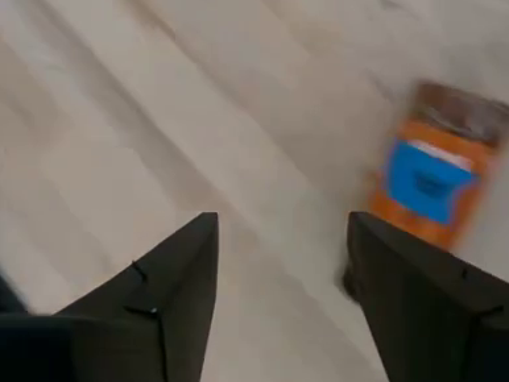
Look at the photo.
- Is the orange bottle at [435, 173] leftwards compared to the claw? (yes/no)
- no
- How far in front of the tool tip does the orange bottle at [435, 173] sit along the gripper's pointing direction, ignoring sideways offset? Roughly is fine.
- 7 cm
